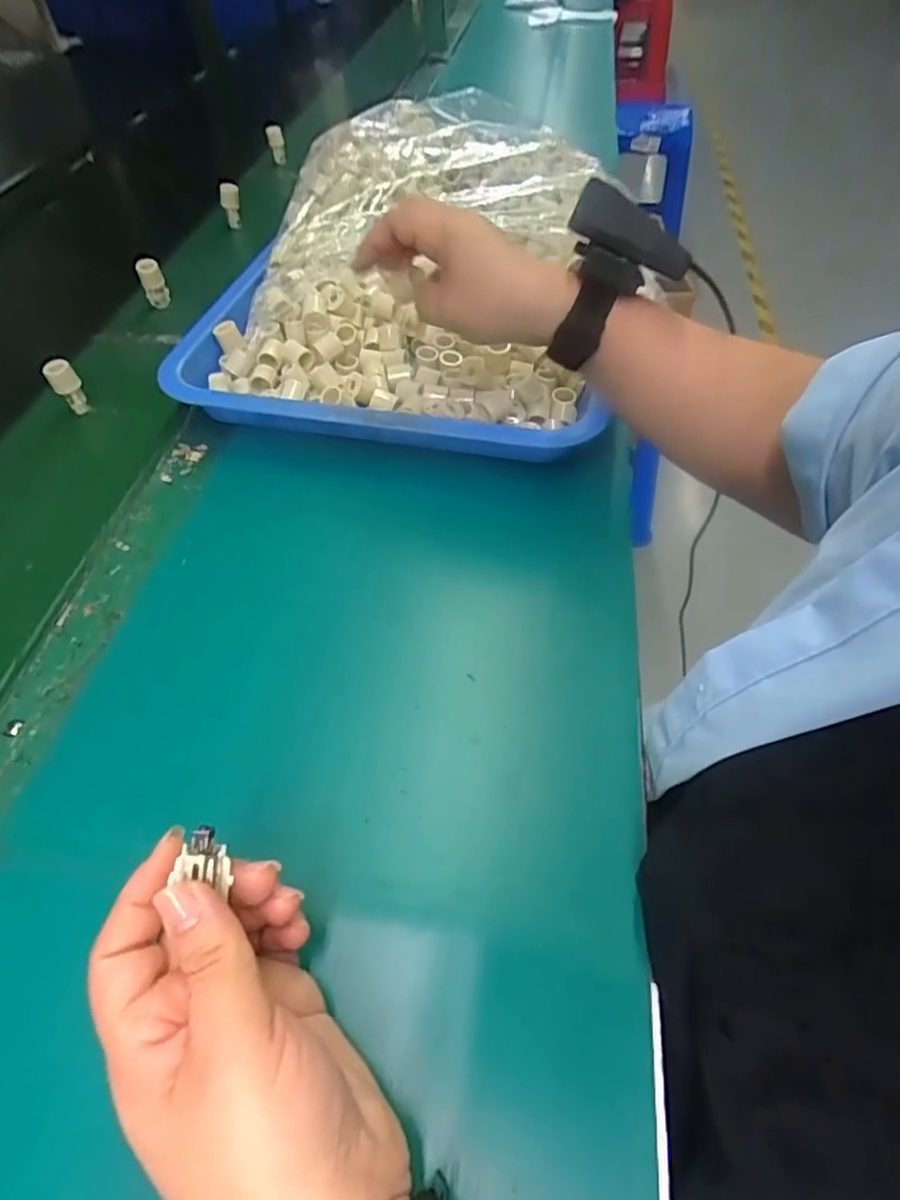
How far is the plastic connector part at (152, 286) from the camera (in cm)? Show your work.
Edge pixels: (143, 257), (164, 309)
Actual size: about 5.6 cm
Size in the image = sqrt((164 - 143)^2 + (309 - 257)^2) = 56 px
Focal length: about 630 px
Depth = focal length * actual size / size in the image = 630 * 5.6 / 56 = 63.0 cm
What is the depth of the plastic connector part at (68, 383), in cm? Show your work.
Edge pixels: (49, 360), (85, 414)
Actual size: about 5.3 cm
Size in the image = sqrt((85 - 49)^2 + (414 - 360)^2) = 65 px
Depth = focal length * actual size / size in the image = 630 * 5.3 / 65 = 51.4 cm
